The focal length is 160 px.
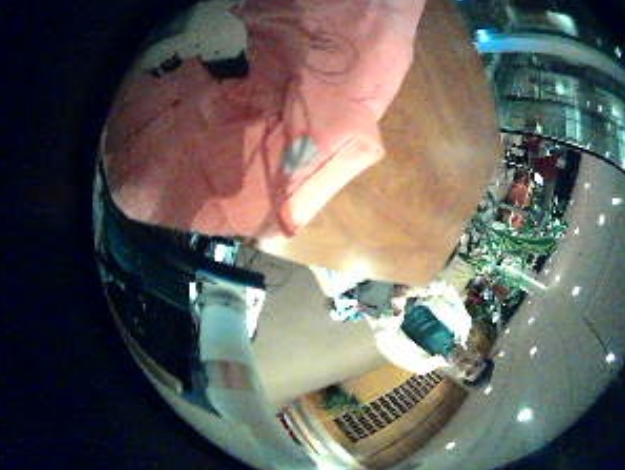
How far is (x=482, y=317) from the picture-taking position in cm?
340.5

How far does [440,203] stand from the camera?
0.825ft

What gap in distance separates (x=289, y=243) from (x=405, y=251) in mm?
228

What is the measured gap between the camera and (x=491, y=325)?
3.127 metres

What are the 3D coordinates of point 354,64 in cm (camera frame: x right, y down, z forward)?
(2.6, -18.7, 11.0)

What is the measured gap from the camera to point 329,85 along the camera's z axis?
0.124 metres

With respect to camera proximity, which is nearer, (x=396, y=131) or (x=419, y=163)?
(x=396, y=131)

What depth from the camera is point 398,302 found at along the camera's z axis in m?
0.655

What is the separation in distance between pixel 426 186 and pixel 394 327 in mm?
757

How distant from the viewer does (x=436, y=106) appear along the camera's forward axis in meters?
0.144

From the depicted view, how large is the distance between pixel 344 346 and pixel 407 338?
68.28 inches

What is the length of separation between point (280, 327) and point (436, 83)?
181.1 cm

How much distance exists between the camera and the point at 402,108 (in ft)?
0.474

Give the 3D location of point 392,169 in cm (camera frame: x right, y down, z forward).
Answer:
(10.9, -9.2, 19.0)

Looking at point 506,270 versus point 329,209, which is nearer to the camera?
point 329,209

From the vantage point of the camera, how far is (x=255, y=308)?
1.030 feet

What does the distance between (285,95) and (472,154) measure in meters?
0.418

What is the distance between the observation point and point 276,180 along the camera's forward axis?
0.163 m

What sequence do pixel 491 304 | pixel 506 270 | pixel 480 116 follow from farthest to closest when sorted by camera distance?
pixel 491 304, pixel 506 270, pixel 480 116

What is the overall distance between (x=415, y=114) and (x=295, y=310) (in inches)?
60.14

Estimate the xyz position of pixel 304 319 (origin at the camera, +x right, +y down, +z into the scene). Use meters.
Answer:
(-0.123, 0.784, 1.481)

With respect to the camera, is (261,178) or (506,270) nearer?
(261,178)

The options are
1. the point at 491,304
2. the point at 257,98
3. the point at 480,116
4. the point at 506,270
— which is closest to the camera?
the point at 257,98
